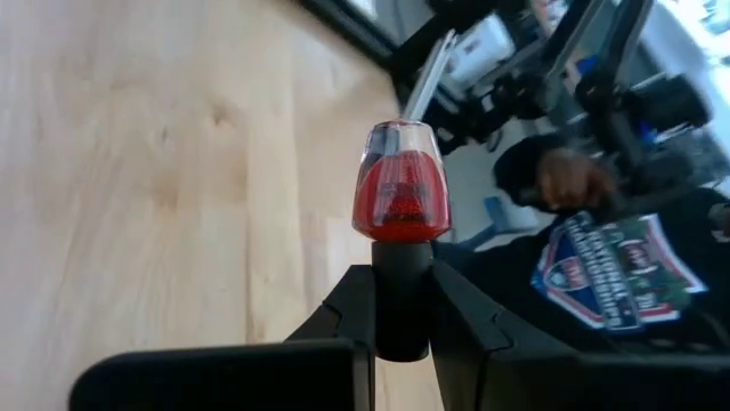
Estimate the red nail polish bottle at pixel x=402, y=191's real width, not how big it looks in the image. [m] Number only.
0.023
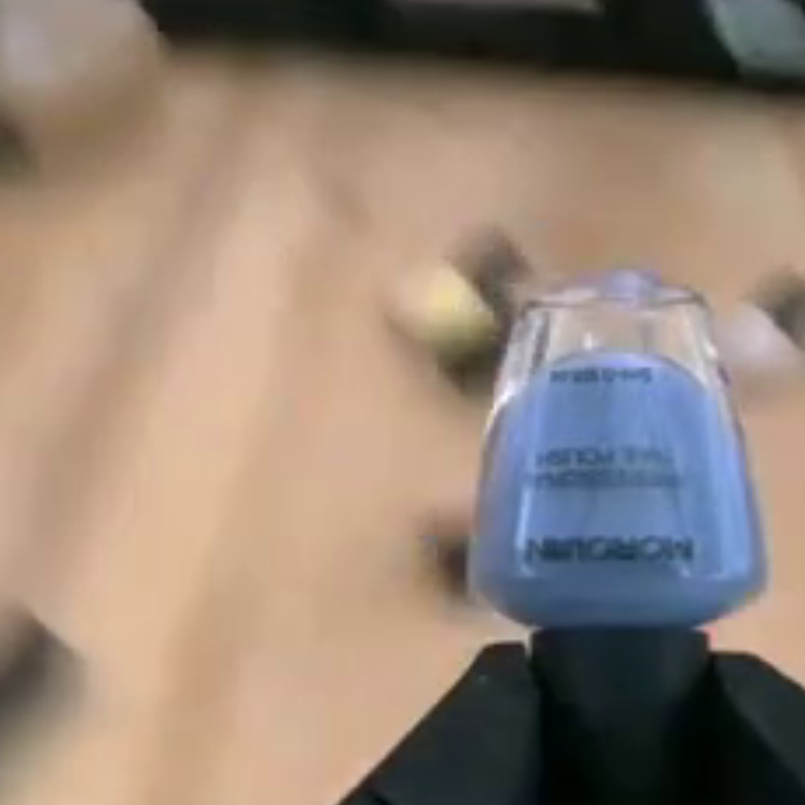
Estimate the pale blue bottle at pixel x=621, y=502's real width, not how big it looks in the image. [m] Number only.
0.023
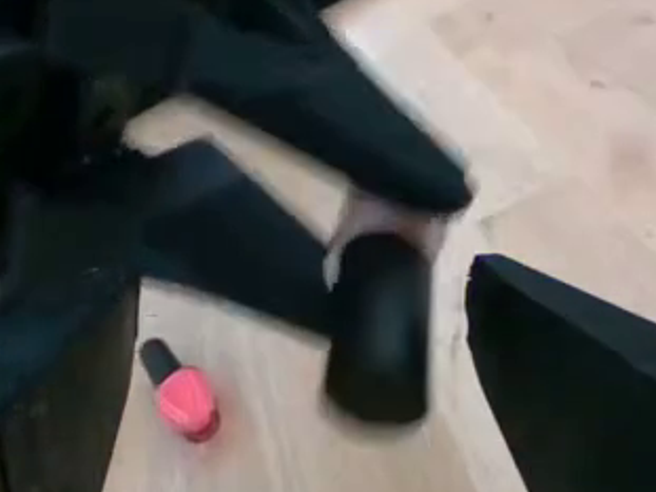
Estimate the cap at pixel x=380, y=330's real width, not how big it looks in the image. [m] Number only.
0.015
